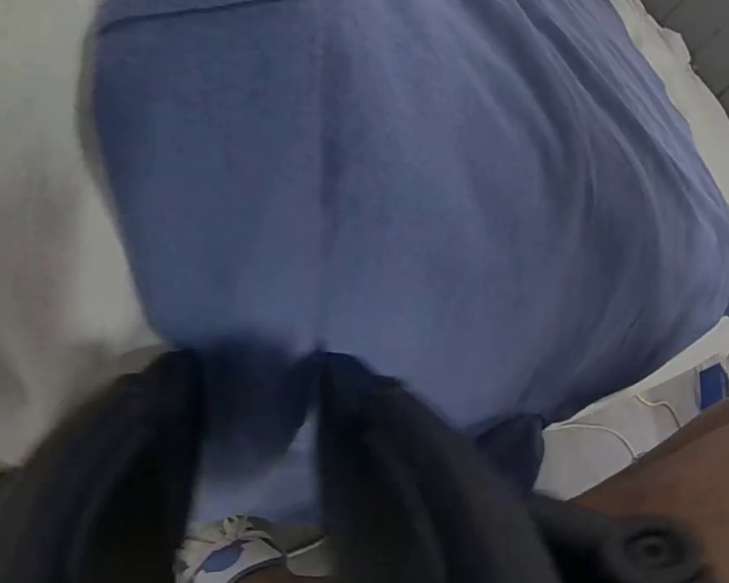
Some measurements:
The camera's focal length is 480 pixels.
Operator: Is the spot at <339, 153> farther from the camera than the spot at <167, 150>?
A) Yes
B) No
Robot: A)
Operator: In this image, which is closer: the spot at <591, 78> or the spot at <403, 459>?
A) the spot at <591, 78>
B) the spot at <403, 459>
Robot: B)
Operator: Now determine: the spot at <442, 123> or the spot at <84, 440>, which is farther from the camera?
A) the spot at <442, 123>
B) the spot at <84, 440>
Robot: A)
